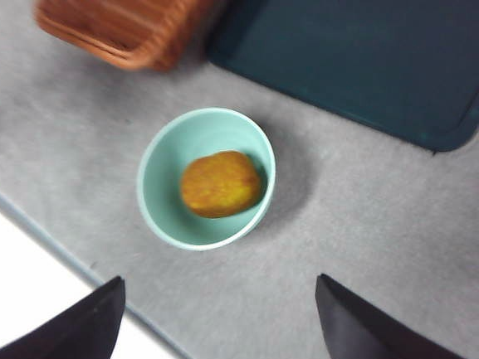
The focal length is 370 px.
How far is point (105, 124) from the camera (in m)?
0.420
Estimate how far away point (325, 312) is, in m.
0.111
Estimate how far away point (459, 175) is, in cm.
29.2
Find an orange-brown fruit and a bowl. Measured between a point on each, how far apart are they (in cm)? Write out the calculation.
Orange-brown fruit: at (219, 182), depth ≈ 31.2 cm
Bowl: at (205, 132), depth ≈ 34.2 cm
Difference in the image plane ≈ 4.9 cm
Depth difference = 34.2 - 31.2 = 3.0 cm
Distance = sqrt(difference in the image plane^2 + depth difference^2) = sqrt(4.9^2 + 3.0^2) = 5.7 cm
